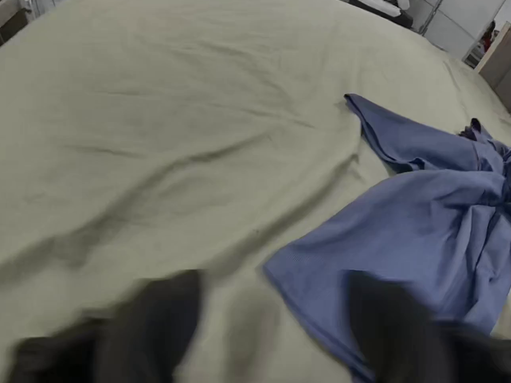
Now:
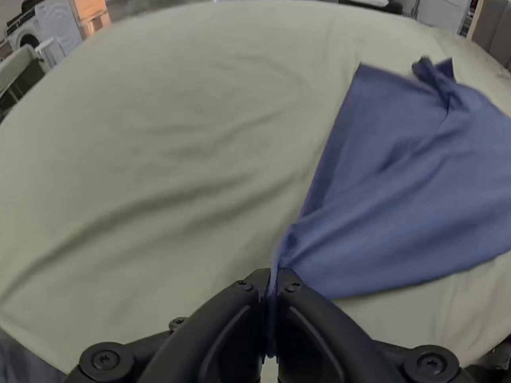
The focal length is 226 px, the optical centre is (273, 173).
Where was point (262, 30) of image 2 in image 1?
[255, 16]
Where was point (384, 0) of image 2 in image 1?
[397, 10]
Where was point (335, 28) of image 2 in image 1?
[342, 32]
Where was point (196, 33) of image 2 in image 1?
[176, 7]
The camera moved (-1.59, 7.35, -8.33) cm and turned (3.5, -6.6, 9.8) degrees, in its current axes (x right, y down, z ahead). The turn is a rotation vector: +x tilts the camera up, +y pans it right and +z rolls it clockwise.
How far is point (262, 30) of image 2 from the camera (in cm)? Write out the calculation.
Same point in image 1: (255, 16)
Lens distortion: too large to triangulate
Depth by eye ~ 49.8 cm
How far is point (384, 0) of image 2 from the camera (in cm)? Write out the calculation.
Same point in image 1: (397, 10)
Lens distortion: too large to triangulate
Depth by eye ~ 179.4 cm
